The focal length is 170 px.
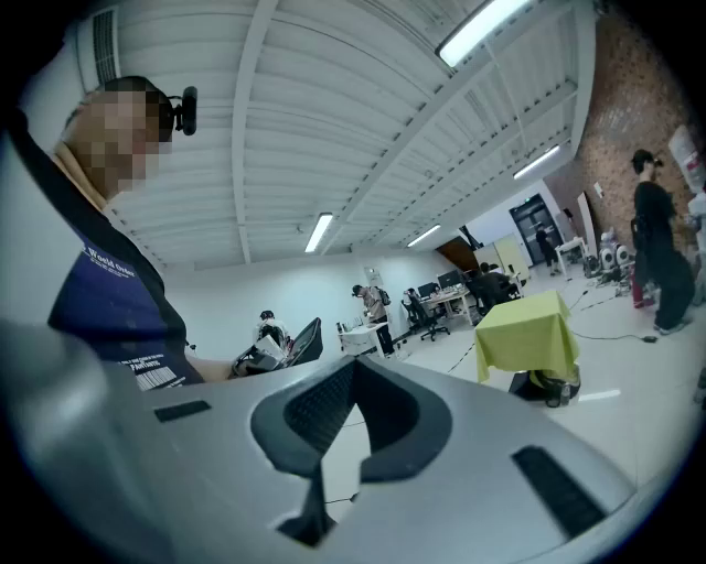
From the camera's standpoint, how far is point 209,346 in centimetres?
242.9

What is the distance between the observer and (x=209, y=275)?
282.5 cm

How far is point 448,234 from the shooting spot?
16.721ft

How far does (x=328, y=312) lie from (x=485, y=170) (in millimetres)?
4686

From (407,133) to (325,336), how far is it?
12.485 ft

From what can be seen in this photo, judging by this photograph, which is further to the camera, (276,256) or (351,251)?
(351,251)

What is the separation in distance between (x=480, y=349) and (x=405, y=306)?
3627 mm

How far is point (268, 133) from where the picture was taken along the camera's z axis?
47.82 inches

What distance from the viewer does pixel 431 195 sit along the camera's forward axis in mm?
2981

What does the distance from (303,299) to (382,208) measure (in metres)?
2.58

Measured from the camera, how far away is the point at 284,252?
3.64m

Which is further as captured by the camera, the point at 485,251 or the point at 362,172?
the point at 485,251

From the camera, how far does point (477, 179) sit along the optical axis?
2.86m

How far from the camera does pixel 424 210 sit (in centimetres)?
387.0

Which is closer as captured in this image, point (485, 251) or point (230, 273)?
point (230, 273)

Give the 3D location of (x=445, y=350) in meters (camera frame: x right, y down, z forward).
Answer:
(1.576, 1.257, 2.547)

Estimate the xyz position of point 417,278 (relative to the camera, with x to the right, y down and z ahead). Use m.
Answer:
(2.138, -0.017, 5.417)
